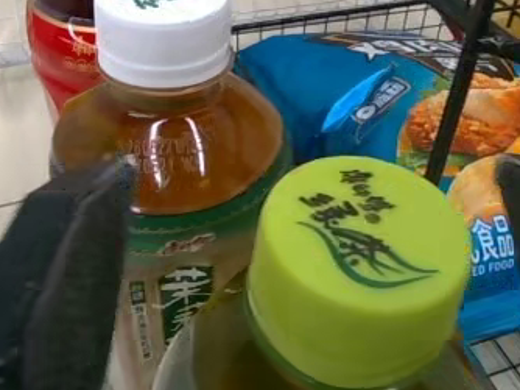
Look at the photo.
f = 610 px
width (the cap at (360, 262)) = 2.7cm.
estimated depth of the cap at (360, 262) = 7.6cm.
